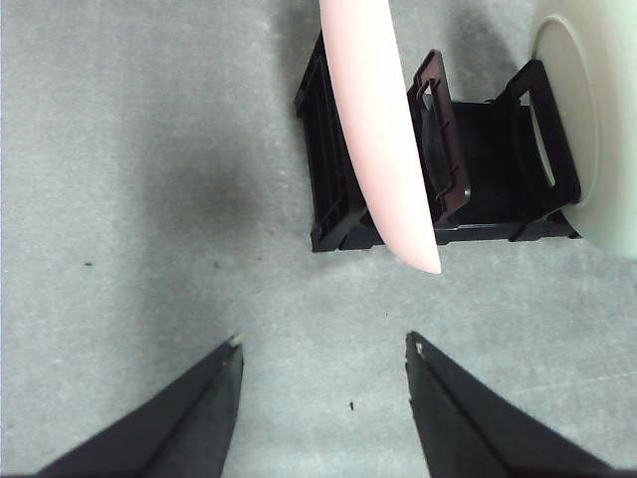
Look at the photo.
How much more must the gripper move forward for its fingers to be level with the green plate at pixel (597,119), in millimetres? Roughly 151 millimetres.
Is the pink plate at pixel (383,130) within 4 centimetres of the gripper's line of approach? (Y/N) N.
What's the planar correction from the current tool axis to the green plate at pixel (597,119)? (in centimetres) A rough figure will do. 15 centimetres to the right, 5 centimetres up.
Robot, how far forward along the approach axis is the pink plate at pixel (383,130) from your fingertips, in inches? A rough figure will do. Roughly 3 inches.
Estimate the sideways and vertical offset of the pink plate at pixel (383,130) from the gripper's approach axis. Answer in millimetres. 21 millimetres to the right, 49 millimetres up.
